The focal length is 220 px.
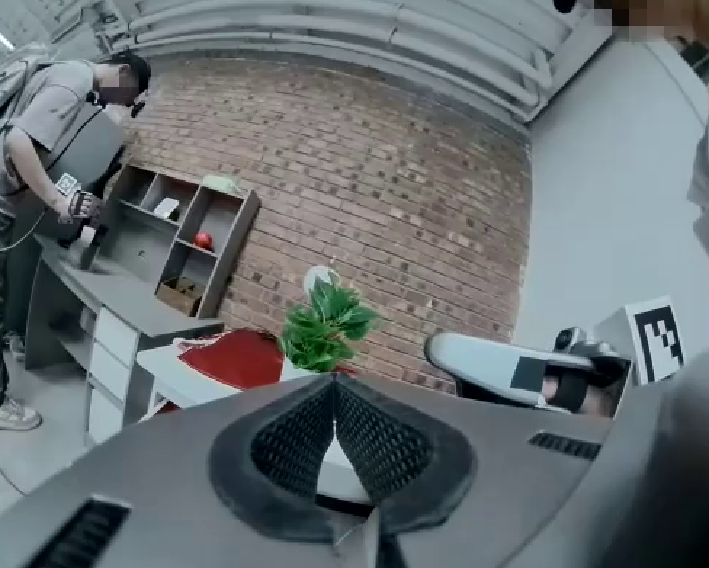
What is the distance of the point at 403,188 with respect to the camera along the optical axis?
1.053m

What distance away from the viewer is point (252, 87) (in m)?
1.020

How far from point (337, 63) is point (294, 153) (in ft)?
2.886

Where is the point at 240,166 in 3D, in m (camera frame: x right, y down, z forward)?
(-0.598, -0.622, 0.975)

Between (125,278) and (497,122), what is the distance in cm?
242.7

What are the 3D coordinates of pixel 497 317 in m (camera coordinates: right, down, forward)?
(0.742, 0.181, 1.057)

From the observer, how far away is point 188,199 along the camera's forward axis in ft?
2.968

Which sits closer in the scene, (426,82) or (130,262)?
(130,262)

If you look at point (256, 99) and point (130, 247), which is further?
point (256, 99)

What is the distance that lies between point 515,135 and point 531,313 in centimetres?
122.6

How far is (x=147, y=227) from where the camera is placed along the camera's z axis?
881mm

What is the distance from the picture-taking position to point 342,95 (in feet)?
3.527

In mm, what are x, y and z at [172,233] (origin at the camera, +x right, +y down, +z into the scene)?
(-922, -246, 882)

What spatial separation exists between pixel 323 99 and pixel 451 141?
2.663 feet

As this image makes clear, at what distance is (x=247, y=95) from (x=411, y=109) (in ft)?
3.452

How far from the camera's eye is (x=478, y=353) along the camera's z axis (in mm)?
125

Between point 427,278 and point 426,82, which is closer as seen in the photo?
point 427,278

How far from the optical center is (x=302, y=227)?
3.234 ft

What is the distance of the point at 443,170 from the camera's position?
1.090 m

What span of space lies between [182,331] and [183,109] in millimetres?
1503

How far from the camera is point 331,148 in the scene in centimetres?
103.3
